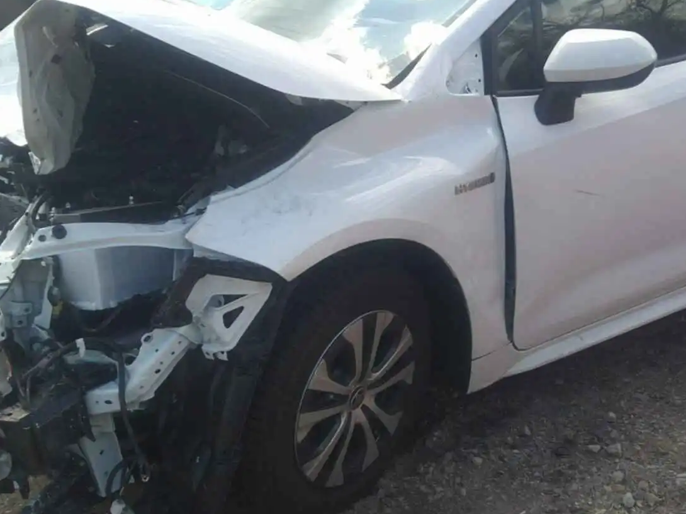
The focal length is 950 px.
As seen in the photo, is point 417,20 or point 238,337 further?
point 417,20

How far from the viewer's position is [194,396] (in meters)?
2.50

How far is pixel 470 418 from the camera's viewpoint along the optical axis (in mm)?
3357

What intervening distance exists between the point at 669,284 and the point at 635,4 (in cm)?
100

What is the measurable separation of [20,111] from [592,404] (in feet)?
7.12

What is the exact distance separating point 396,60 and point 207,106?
59cm

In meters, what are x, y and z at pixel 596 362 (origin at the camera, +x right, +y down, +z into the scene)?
(1.00, 0.42, 3.69)

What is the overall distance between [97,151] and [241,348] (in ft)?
3.12

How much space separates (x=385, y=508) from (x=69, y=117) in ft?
4.90

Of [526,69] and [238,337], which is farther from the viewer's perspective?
[526,69]

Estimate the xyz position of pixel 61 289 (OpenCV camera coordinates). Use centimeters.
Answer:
(-75, 9, 263)

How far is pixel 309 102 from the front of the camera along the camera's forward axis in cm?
265

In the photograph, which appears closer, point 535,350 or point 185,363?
point 185,363

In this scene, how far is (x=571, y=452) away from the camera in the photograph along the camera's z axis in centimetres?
313

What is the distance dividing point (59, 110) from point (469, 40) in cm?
122

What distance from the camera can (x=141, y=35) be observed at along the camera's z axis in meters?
2.61

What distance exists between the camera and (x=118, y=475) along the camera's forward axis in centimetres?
251

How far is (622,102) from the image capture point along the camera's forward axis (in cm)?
303

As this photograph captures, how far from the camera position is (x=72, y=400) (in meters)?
2.38

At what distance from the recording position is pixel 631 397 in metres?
3.43

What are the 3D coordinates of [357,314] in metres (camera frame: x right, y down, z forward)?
(0.04, 0.16, 2.64)
